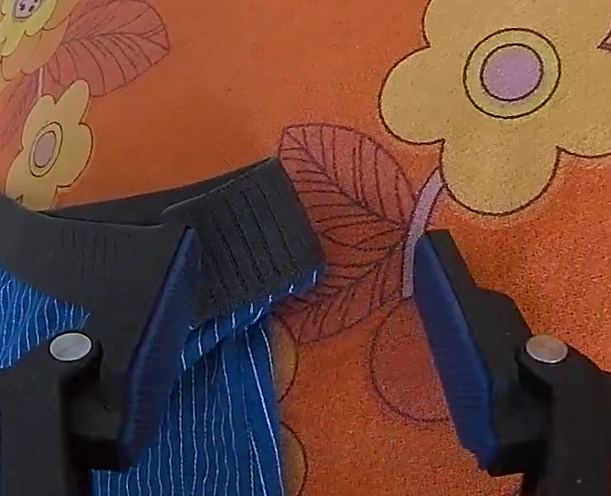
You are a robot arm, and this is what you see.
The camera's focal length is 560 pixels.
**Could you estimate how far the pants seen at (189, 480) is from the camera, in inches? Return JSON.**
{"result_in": 5.6}

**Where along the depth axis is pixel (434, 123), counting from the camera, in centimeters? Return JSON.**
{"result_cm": 13.9}

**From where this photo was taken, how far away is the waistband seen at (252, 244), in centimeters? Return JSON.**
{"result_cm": 13.9}

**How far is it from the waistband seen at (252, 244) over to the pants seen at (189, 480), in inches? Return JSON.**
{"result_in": 2.7}

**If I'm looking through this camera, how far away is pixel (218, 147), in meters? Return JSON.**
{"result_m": 0.177}

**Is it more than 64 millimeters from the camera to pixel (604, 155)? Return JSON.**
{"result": true}

